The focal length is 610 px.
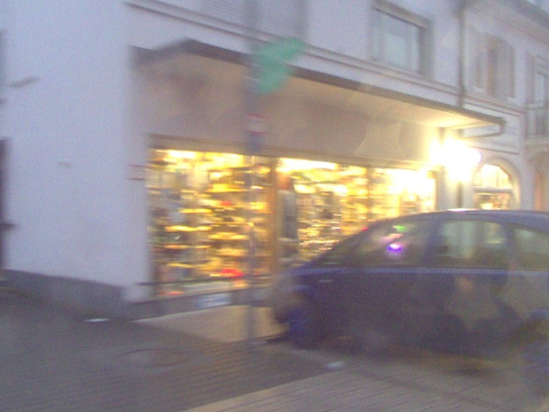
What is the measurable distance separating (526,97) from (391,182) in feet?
18.4

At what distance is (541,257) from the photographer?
19.1 feet

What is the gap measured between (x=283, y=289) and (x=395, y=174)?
971 centimetres

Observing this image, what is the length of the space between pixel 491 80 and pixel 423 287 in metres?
13.6

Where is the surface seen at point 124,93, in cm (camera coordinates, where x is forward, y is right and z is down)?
(858, -213, -154)

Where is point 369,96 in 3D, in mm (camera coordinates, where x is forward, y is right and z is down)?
(11627, 1703, -1924)

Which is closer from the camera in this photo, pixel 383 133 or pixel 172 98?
pixel 172 98

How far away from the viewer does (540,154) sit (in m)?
20.1

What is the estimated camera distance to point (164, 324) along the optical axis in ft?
26.0

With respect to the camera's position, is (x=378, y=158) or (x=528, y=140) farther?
(x=528, y=140)

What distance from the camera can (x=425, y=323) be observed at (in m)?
6.34

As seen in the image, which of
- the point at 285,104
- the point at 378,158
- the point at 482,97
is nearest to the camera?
the point at 285,104

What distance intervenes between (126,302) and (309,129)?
493cm

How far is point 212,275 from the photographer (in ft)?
32.5

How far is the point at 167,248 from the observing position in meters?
10.4

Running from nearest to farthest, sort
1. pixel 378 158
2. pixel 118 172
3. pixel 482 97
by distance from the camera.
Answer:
1. pixel 118 172
2. pixel 378 158
3. pixel 482 97

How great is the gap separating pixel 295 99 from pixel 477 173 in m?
7.34

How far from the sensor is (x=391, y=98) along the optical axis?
38.8 ft

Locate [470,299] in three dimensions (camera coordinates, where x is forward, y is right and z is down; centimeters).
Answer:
(604, 183, 86)

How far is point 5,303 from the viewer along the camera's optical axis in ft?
30.2

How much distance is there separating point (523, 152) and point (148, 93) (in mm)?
13608

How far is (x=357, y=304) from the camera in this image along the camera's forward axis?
6.84m

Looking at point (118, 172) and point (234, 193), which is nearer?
point (118, 172)
